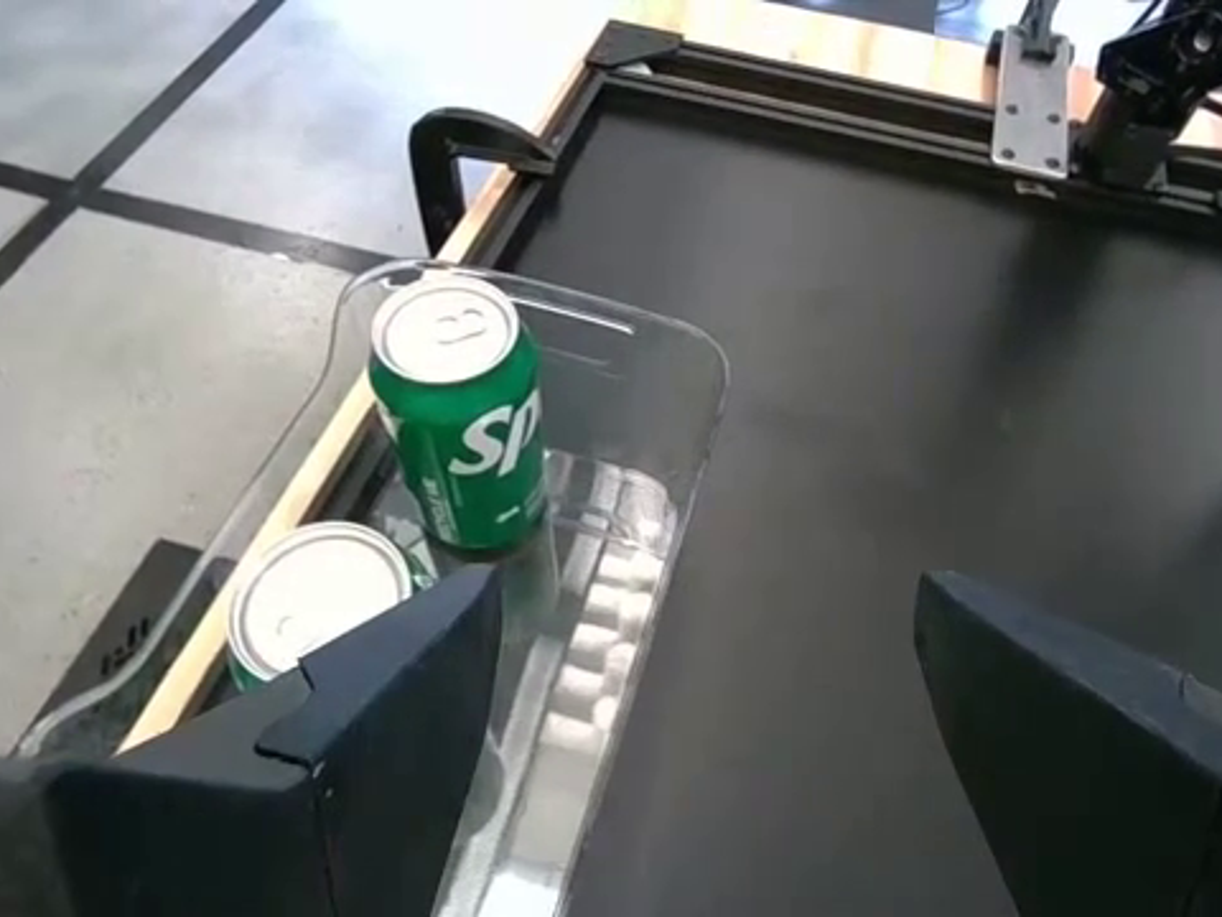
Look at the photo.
the green can seen at column 456, row 352 measured width: 2 in
range to the green can seen at column 456, row 352: 12 in
the white logo seen at column 495, row 449 camera depth: 13 in
